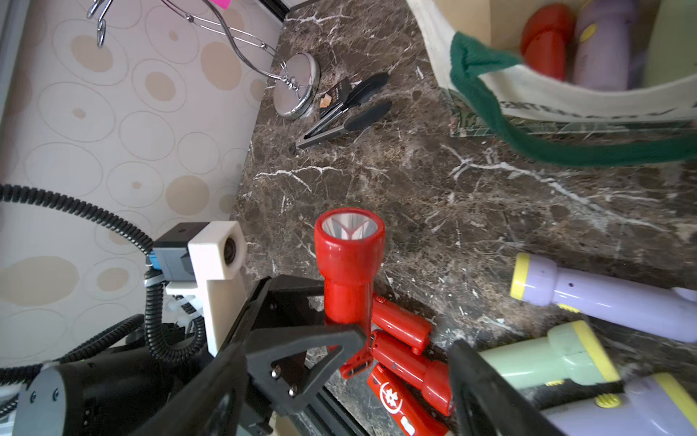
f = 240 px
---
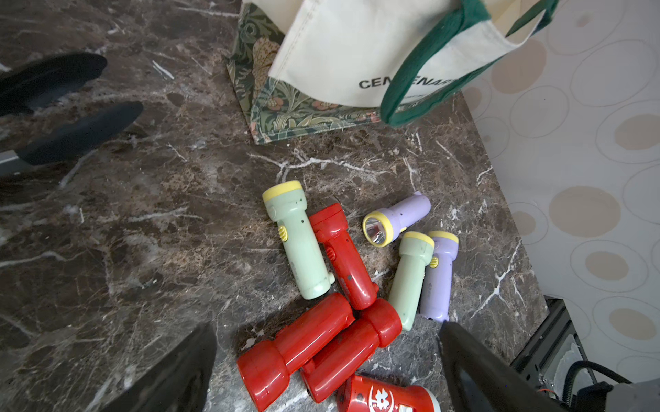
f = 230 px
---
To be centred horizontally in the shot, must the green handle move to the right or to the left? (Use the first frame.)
left
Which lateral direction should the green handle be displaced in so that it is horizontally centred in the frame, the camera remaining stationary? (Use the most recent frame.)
left
